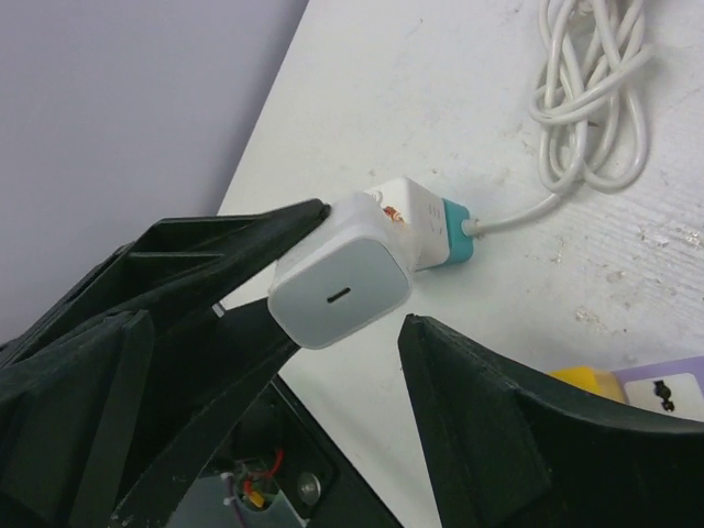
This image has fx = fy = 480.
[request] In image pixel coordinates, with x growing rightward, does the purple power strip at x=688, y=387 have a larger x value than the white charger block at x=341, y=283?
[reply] yes
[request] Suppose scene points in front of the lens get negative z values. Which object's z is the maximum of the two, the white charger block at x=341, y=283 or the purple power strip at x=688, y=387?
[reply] the white charger block
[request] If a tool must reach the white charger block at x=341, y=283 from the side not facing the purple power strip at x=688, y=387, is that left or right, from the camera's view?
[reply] left
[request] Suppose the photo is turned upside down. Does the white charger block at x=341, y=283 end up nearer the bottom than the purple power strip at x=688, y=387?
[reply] yes
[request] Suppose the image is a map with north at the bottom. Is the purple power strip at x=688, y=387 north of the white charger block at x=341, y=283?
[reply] yes
